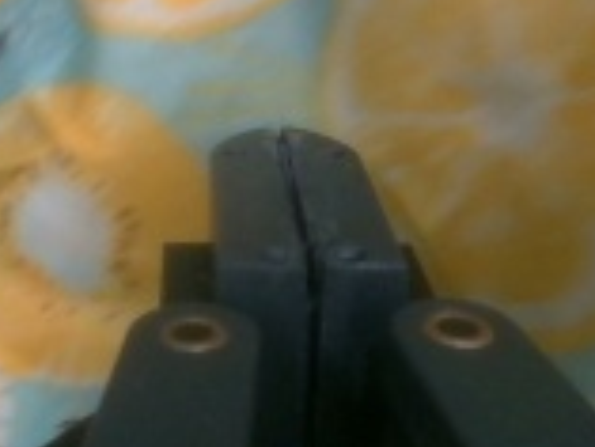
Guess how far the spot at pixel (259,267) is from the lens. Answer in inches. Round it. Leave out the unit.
3
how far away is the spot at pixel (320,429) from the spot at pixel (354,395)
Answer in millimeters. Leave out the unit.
5
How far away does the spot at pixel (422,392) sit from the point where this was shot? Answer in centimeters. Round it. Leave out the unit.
7
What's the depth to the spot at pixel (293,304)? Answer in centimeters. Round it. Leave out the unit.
8
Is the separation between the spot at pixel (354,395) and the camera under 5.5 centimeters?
No.
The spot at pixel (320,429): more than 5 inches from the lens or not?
No.
